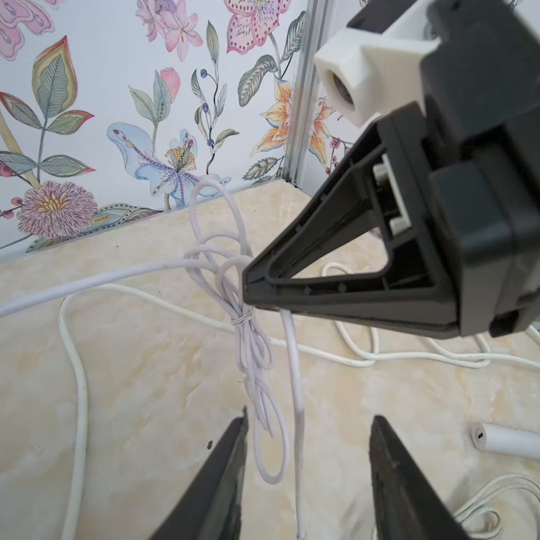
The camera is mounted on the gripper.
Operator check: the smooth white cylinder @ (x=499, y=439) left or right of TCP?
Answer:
right
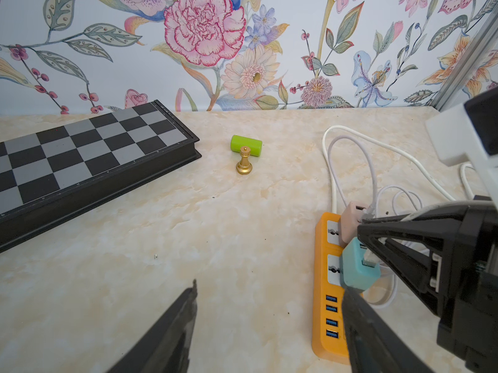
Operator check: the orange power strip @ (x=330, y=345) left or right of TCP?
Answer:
right
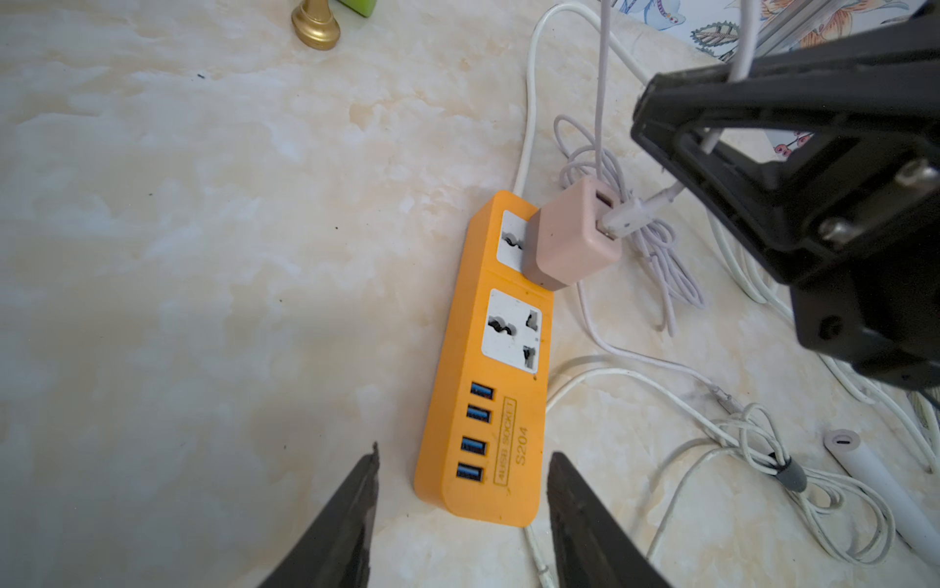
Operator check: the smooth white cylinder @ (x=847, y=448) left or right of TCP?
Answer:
right
